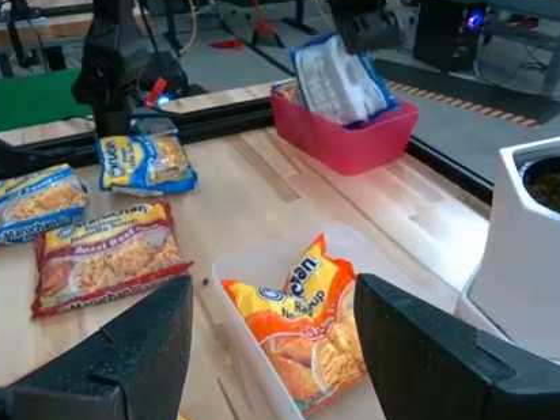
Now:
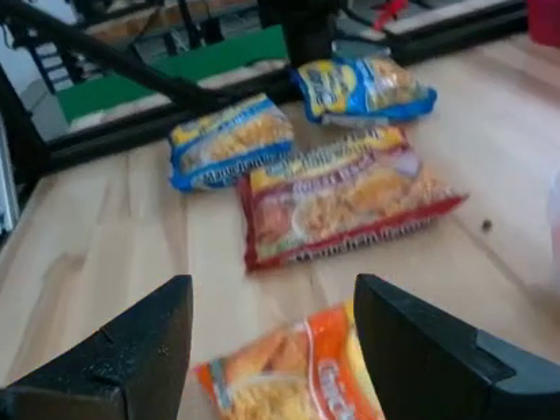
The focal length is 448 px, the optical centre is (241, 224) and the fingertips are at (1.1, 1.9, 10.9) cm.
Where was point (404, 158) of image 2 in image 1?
[157, 232]
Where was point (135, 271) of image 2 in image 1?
out of view
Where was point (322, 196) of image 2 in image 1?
[94, 259]
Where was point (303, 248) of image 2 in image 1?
[75, 299]
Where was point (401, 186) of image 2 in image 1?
[149, 255]
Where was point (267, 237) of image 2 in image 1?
[49, 290]
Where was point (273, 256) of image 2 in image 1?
[53, 306]
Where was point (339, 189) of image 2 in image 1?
[106, 255]
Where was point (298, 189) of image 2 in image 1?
[78, 252]
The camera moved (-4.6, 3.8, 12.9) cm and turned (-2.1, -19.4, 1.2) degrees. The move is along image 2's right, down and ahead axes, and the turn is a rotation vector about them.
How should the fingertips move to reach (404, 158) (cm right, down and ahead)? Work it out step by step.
Same point in image 1: (157, 232)
Lens distortion: small
Without the rotation = (157, 232) rotated by (2.1, 19.4, -1.2) degrees = (310, 216)
Shift in x = 310 - 404 = -94 px
Pixels from centre = 310 - 241 = 69 px
Depth = (focal length * move right - pixels from centre * move ahead) / shift = (448 * (-4.6) - 69 * 12.9) / (-94) = (-2060.8 - 890.1) / (-94) = -2950.9 / (-94) = 31.4 cm
Right of the camera = (x - centre x) * depth / focal length = (404 - 241) * 31.4 / 448 = 11.4 cm
Down from the camera = (y - centre y) * depth / focal length = (158 - 224) * 31.4 / 448 = -4.6 cm
From the fingertips = (right, down, depth) - fingertips = (11.4, -4.6, 31.4) - (1.1, 1.9, 10.9) = (10.3, -6.5, 20.5) cm
Between the fingers? no
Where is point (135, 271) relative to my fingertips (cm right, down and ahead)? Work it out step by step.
Same point in image 1: out of view, so can't triangulate
Estimated depth: about 33.8 cm
Right of the camera = (x - centre x) * depth / focal length = (135 - 241) * 33.8 / 448 = -8.0 cm
Down from the camera = (y - centre y) * depth / focal length = (271 - 224) * 33.8 / 448 = 3.5 cm
From the fingertips = (right, down, depth) - fingertips = (-8.0, 3.5, 33.8) - (1.1, 1.9, 10.9) = (-9.1, 1.6, 22.9) cm
Between the fingers? no
